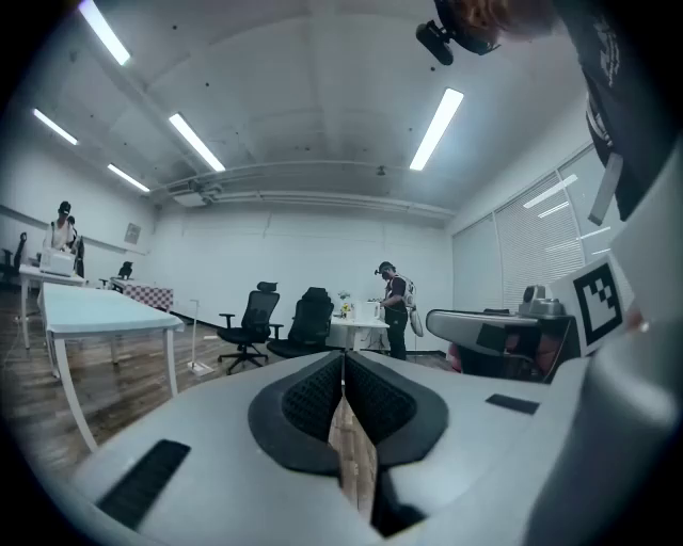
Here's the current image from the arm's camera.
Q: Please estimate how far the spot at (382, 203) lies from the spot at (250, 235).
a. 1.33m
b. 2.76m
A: b. 2.76m
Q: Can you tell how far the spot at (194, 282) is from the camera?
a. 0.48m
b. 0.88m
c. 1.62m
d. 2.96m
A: d. 2.96m
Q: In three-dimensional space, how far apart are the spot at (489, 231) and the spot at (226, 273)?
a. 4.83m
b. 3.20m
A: a. 4.83m
